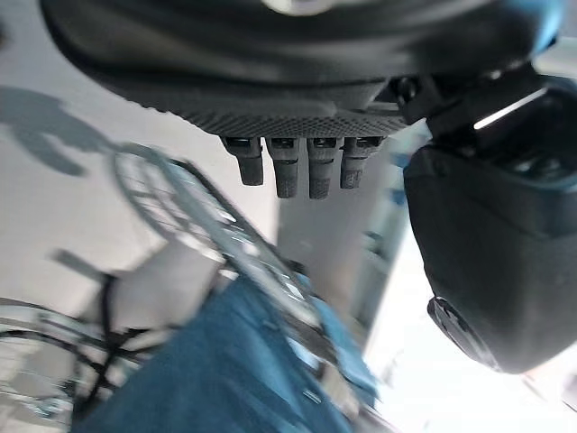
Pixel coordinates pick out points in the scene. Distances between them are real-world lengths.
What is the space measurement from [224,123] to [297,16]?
0.124ft

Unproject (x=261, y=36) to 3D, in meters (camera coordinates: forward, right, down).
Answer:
(0.046, -0.007, -0.032)

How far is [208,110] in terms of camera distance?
0.212 feet

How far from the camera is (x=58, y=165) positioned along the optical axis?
1.831 ft

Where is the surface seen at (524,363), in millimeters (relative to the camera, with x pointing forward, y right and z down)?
(68, 55, 34)

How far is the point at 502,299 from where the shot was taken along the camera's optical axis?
0.062m

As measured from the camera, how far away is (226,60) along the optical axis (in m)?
0.050

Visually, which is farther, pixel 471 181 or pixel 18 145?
pixel 18 145

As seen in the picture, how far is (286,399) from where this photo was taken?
1.174ft

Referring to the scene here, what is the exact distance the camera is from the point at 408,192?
75 mm

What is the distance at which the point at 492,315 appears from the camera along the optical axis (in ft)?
0.219

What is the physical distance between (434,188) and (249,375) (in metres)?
0.406

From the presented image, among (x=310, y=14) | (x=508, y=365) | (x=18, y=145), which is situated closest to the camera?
(x=310, y=14)

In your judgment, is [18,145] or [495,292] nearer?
[495,292]

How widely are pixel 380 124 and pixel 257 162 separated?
0.290 ft

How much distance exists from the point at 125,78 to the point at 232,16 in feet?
0.076

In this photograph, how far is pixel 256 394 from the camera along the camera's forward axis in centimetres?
36.8

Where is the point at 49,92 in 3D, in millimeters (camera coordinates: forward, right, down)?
(502, -471, -250)

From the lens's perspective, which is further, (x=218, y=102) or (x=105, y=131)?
(x=105, y=131)

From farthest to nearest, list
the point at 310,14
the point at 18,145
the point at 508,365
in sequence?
the point at 18,145, the point at 508,365, the point at 310,14

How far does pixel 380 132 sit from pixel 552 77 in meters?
0.039

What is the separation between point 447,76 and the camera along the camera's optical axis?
52 mm
